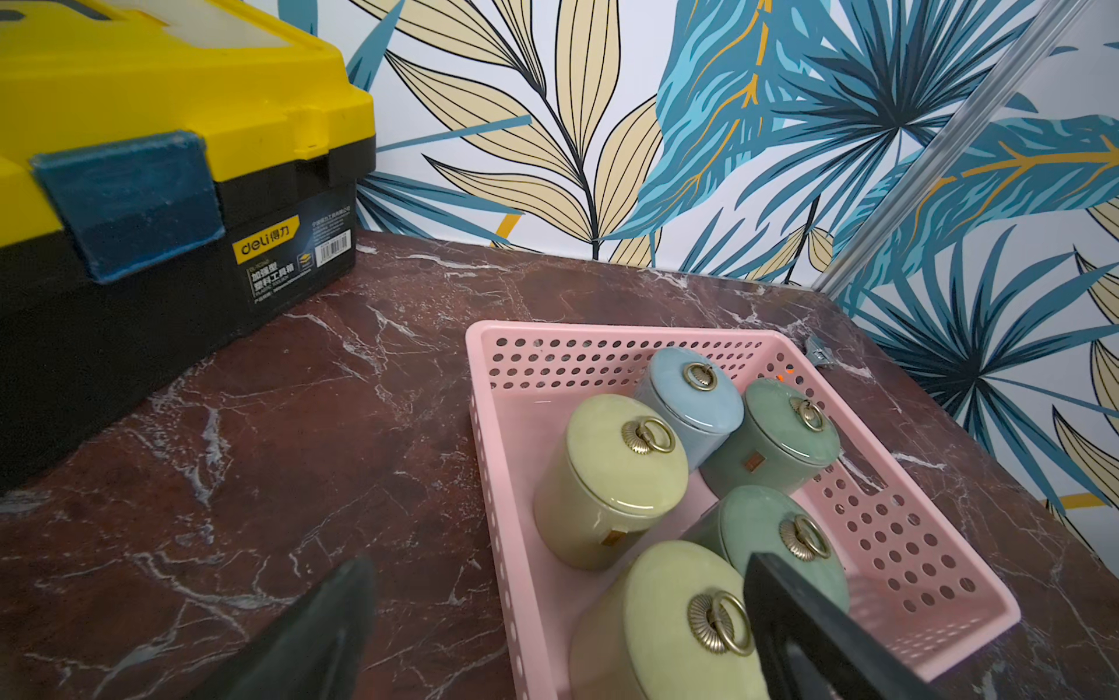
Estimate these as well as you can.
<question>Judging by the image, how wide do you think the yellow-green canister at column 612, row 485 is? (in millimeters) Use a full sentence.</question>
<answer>The real-world width of the yellow-green canister at column 612, row 485 is close to 69 millimeters.</answer>
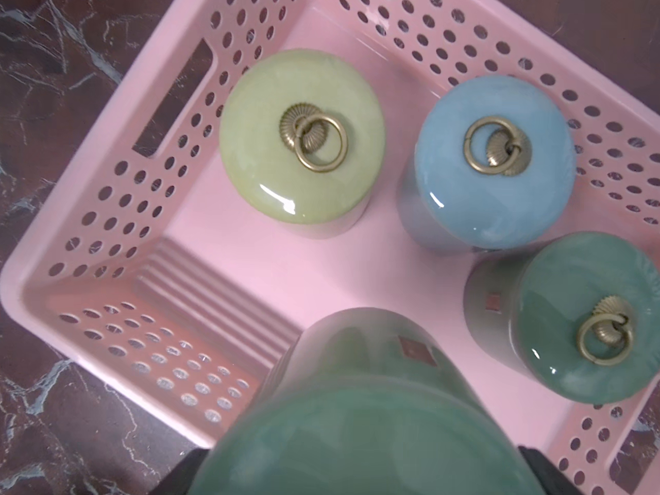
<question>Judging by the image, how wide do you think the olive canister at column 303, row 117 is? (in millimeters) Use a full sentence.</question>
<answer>The real-world width of the olive canister at column 303, row 117 is close to 78 millimeters.</answer>
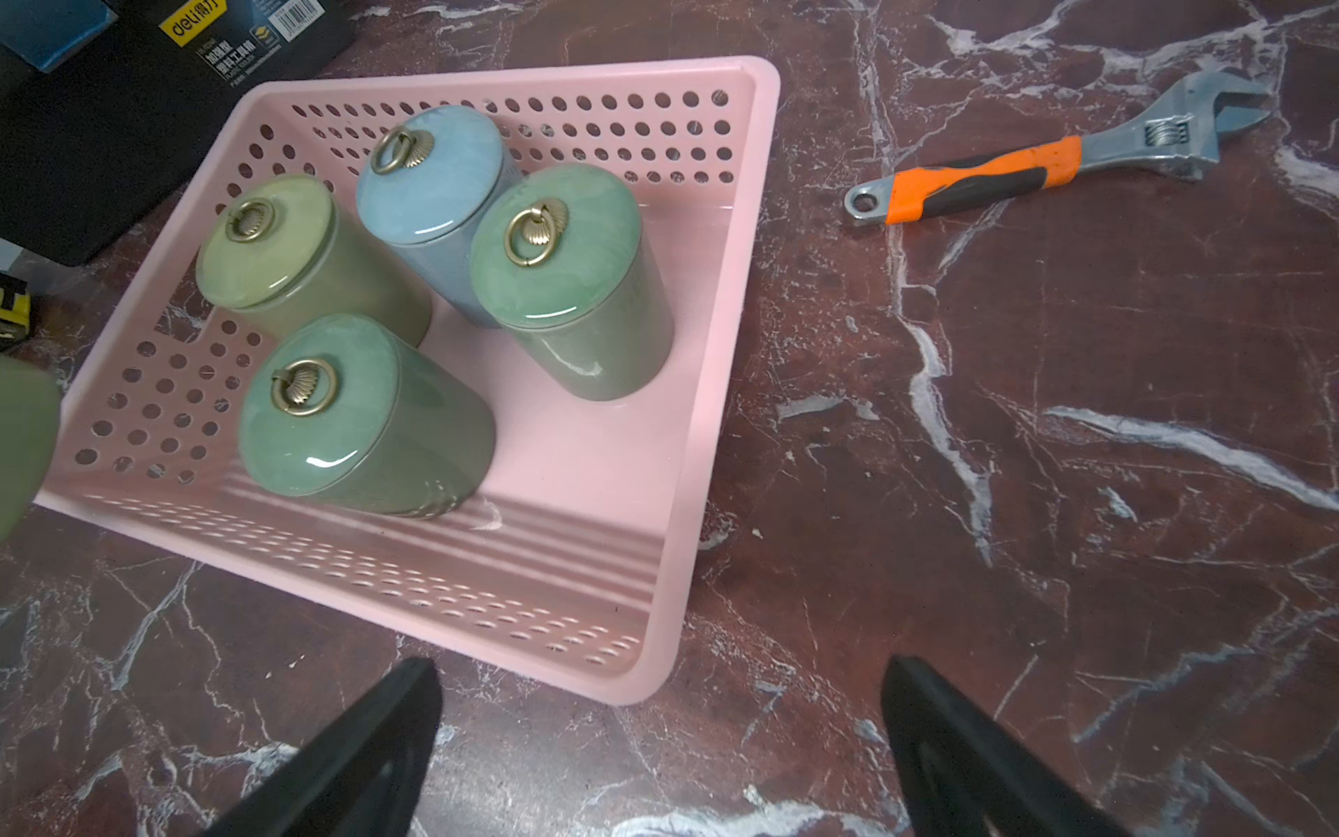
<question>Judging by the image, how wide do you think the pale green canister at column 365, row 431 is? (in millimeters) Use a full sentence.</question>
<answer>The real-world width of the pale green canister at column 365, row 431 is close to 77 millimeters.</answer>
